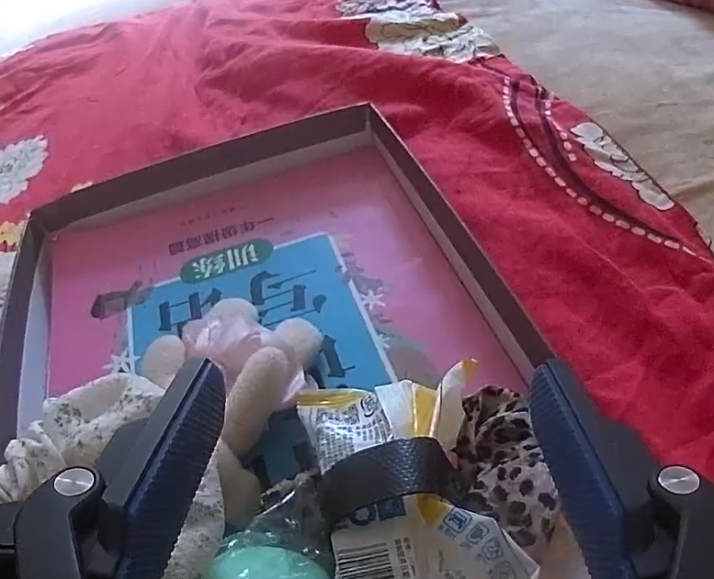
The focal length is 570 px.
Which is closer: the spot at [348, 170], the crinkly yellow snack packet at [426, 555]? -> the crinkly yellow snack packet at [426, 555]
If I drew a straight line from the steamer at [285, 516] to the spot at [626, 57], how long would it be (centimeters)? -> no steamer in this image
